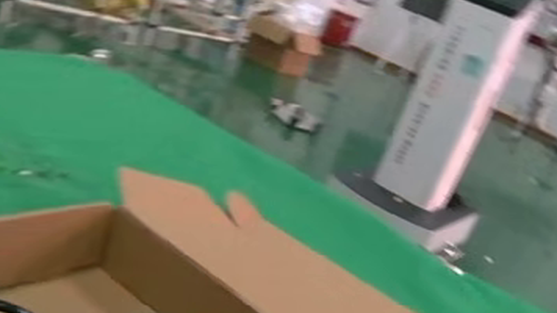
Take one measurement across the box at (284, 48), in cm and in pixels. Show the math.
Actual size ~ 61.8 cm
Endpoints: (251, 34), (311, 61)
Apparent size = sqrt((311 - 251)**2 + (61 - 34)**2) = 66 px
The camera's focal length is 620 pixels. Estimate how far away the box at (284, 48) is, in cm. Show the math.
Distance = focal length * actual size / apparent size = 620 * 61.8 / 66 = 580.5 cm
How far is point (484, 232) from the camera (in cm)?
360.5
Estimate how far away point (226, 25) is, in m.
5.857
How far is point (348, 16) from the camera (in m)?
6.946
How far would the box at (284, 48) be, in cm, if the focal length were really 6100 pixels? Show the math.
Distance = focal length * actual size / apparent size = 6100 * 61.8 / 66 = 5711.8 cm
